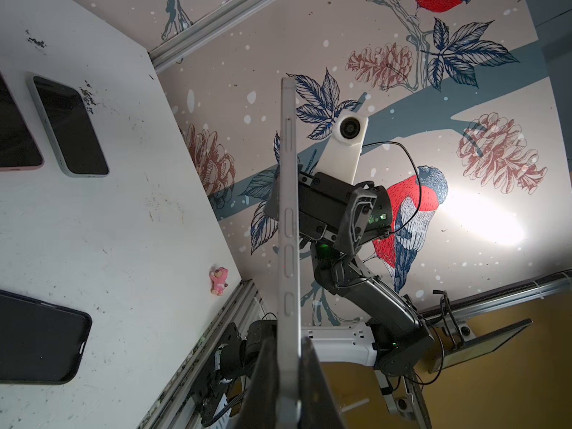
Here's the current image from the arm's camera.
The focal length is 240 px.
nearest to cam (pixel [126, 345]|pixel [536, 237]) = pixel [126, 345]
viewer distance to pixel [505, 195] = 26 inches
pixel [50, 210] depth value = 13 inches
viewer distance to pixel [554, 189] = 25 inches
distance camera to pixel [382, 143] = 26 inches
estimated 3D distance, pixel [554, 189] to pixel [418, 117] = 15 inches
